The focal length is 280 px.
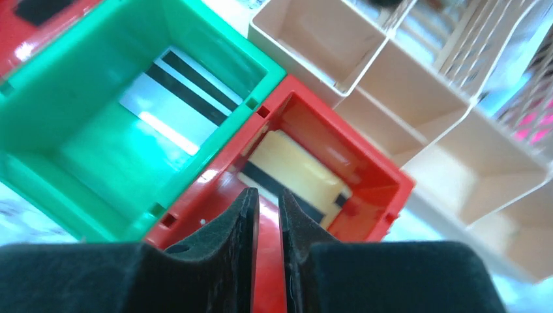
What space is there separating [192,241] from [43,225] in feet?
0.710

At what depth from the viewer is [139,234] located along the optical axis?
0.528 feet

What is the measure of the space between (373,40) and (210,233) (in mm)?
192

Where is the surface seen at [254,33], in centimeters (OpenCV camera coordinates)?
(-1.6, -8.5, 19.1)

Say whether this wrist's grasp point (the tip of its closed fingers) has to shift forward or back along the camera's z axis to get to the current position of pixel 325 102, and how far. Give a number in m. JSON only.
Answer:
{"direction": "forward", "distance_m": 0.054}

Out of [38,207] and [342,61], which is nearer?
[38,207]

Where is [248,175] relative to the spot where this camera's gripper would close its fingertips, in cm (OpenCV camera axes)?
(-2.2, -0.4, 10.3)

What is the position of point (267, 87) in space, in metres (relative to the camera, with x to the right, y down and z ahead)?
(-0.007, -0.048, 0.192)

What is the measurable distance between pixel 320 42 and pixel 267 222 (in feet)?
0.540

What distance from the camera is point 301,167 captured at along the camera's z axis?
0.261 metres

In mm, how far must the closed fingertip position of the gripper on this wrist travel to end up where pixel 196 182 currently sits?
50

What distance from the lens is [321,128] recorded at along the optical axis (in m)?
0.209

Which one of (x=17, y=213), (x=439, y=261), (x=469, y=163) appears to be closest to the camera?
(x=439, y=261)

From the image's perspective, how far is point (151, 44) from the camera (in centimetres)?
23.4

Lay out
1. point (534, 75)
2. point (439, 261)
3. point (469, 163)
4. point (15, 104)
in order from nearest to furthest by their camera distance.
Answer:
point (439, 261)
point (15, 104)
point (469, 163)
point (534, 75)

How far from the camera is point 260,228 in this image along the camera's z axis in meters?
0.248

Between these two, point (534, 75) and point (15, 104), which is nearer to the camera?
point (15, 104)

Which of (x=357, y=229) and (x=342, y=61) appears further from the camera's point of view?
(x=342, y=61)

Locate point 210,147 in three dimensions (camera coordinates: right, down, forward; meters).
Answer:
(-0.043, -0.007, 0.177)

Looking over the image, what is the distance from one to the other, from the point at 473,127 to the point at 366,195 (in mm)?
100

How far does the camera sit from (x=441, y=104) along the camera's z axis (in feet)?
0.728

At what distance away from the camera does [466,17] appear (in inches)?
12.45

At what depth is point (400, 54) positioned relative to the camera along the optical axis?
8.19 inches

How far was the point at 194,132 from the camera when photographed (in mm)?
249

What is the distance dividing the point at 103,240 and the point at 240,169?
112 millimetres

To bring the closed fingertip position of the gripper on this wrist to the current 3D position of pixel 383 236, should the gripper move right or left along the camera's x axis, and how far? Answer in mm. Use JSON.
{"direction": "right", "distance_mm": 76}

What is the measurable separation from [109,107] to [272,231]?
178mm
